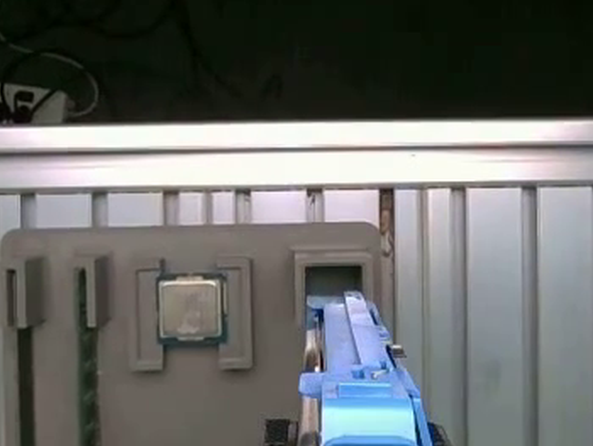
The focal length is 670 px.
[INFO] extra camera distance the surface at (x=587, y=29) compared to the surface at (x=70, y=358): 819 mm
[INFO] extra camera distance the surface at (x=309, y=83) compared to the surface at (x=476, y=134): 827 mm
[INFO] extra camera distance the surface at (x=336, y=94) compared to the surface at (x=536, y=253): 822 mm
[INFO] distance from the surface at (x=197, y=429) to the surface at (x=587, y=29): 1105 mm
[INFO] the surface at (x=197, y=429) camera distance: 372 mm
